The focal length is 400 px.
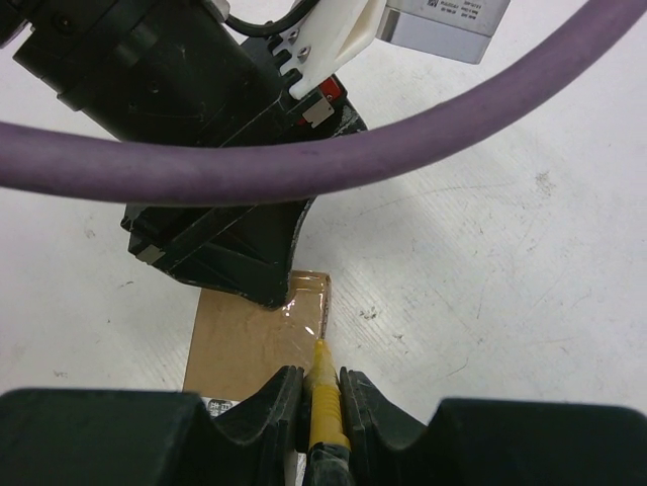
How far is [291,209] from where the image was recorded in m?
0.181

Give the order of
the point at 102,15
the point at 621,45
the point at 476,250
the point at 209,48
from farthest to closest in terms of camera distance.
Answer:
the point at 621,45
the point at 476,250
the point at 209,48
the point at 102,15

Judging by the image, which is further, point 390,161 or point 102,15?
point 102,15

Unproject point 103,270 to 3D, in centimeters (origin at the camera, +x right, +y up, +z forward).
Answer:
(-16.3, -2.2, 29.5)

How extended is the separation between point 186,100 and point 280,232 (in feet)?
0.247

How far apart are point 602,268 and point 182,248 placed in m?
0.287

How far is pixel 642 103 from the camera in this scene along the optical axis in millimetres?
311

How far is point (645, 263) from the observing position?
283 millimetres

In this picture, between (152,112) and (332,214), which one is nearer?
(152,112)

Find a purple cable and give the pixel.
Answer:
[303, 162]

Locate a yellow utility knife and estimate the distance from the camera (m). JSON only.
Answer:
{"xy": [325, 406], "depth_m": 0.112}

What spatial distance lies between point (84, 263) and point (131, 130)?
20.6 cm

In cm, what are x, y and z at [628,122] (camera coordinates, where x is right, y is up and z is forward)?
(24.0, 9.4, 30.8)

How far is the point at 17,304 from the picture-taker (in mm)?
292

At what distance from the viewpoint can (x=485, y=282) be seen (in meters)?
0.284

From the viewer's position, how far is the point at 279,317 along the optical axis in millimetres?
219

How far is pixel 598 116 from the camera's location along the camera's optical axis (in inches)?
12.21

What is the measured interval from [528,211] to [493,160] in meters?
0.046

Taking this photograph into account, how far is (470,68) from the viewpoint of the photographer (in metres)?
0.324
